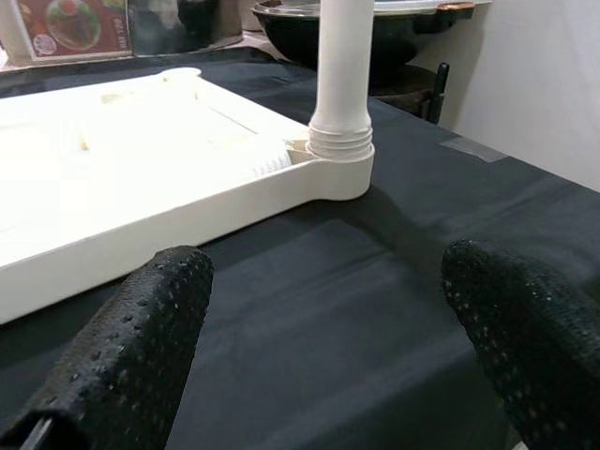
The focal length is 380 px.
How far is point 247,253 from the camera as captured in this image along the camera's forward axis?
238mm

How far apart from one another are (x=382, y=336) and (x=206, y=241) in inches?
4.80

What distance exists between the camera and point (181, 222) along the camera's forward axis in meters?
0.23

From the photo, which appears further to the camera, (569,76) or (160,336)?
(569,76)

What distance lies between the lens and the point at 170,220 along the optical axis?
0.22 meters

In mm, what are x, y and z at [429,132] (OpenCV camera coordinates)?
(130, -99, 406)

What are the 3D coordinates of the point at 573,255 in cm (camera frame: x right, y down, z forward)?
(16.0, 1.7, 23.0)

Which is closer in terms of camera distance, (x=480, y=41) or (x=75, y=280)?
(x=75, y=280)

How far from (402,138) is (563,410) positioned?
35.7 centimetres

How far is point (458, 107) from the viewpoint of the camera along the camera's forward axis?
0.81m

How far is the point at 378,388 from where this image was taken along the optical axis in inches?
6.51

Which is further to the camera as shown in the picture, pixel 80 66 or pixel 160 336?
pixel 80 66

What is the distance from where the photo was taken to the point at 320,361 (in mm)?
175

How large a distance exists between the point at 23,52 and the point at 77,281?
0.72 m

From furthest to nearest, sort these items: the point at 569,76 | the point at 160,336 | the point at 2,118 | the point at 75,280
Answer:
the point at 569,76 > the point at 2,118 > the point at 75,280 > the point at 160,336

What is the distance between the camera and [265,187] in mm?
248

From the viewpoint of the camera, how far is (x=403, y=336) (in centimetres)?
18.7

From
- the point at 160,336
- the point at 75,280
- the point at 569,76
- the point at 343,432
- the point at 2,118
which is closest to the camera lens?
the point at 160,336

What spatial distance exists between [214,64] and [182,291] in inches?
28.85

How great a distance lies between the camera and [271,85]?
1.867 ft

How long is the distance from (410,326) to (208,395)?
9.9 centimetres

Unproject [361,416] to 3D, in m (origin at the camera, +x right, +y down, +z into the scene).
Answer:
(0.023, 0.078, 0.157)
